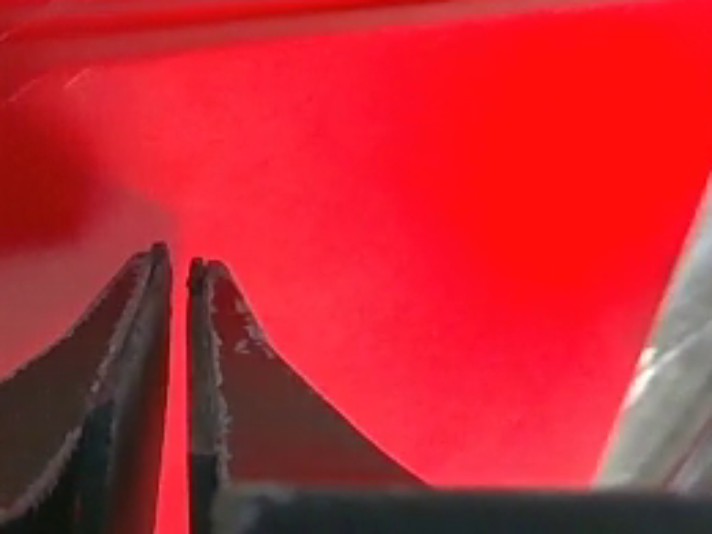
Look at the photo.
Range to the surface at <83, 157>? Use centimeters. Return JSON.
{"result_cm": 14}
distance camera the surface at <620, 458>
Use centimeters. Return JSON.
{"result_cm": 53}
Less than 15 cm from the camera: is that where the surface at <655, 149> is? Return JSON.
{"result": false}
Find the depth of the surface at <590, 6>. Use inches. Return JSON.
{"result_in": 8}
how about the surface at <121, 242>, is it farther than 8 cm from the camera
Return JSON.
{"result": true}
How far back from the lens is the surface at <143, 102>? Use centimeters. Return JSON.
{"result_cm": 14}
